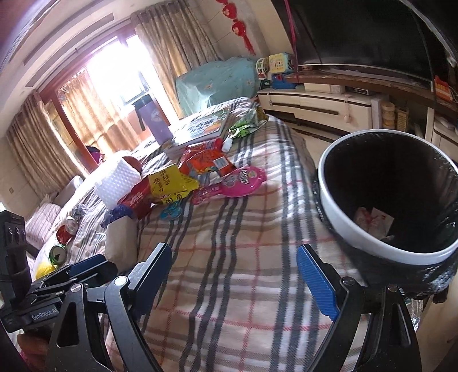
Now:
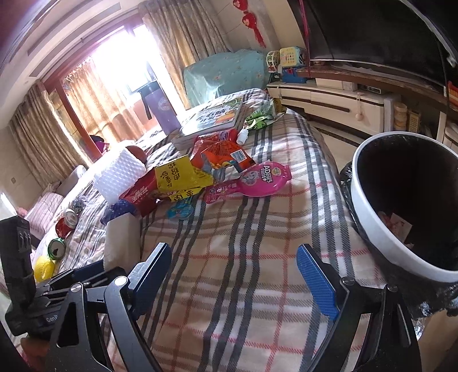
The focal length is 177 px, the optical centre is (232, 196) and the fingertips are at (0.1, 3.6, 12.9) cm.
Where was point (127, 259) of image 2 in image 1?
[125, 258]
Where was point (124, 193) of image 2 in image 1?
[122, 199]
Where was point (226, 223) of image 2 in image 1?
[210, 221]
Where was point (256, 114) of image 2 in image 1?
[239, 123]
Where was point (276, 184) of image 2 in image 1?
[252, 185]
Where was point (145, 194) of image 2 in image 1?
[141, 198]
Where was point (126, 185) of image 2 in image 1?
[123, 192]
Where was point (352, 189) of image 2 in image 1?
[320, 185]
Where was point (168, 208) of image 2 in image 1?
[161, 210]
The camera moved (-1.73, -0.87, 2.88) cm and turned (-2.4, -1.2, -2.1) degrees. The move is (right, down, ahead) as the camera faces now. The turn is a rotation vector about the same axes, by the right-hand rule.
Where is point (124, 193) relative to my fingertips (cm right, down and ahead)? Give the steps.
Same point in image 1: (122, 199)
Lens distortion: too large to triangulate
Depth ≈ 22.0 cm
Right of the camera ≈ -15.6 cm
Down from the camera ≈ -0.4 cm
Offset = (right, down, depth) − fingertips = (-15.6, -0.4, 22.0) − (0.1, 3.6, 12.9) = (-15.7, -4.0, 9.1) cm
Would the fingertips close on that exact spot? no
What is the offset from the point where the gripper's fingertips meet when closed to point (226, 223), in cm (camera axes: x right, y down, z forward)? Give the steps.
Same point in image 1: (210, 221)
Lens distortion: small
With the camera's turn undone = (210, 221) rotated by (2.4, 1.2, 2.1) degrees = (213, 213)
Disparity in x = 213 − 226 = -13 px
Pixels from centre = 213 − 232 = -19 px
Depth = (focal length × move right − pixels from centre × move ahead) ÷ disparity = (177 × (-1.73) − (-19) × 2.88) ÷ (-13) = (-306.21 − (-54.72)) ÷ (-13) = -251.49 ÷ (-13) = 19.3 cm
Right of the camera = (x − centre x) × depth ÷ focal length = (226 − 232) × 19.3 ÷ 177 = -0.7 cm
Down from the camera = (y − centre y) × depth ÷ focal length = (223 − 196) × 19.3 ÷ 177 = 2.9 cm
Offset = (right, down, depth) − fingertips = (-0.7, 2.9, 19.3) − (0.1, 3.6, 12.9) = (-0.8, -0.7, 6.4) cm
Would the fingertips close on that exact spot? no
